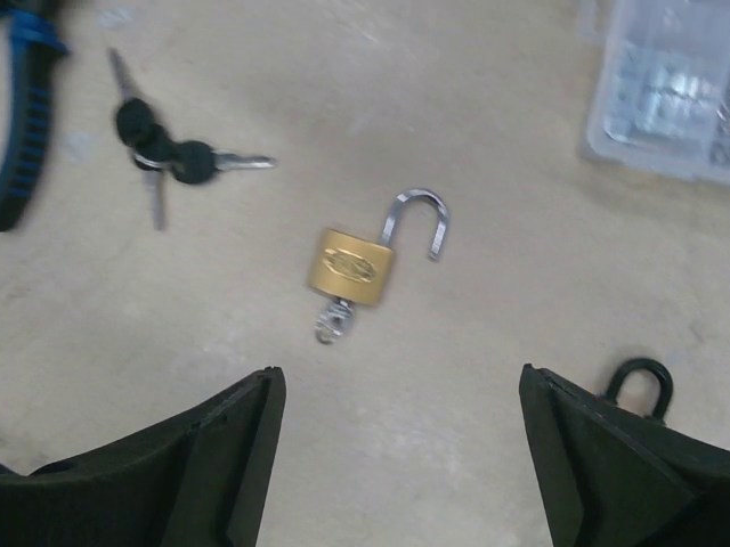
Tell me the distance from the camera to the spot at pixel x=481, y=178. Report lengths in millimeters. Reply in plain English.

Maybe 252 mm.

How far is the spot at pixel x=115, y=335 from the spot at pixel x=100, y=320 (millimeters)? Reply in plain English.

Straight line: 11 mm.

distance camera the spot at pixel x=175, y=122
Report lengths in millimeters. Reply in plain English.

Depth: 271 mm.

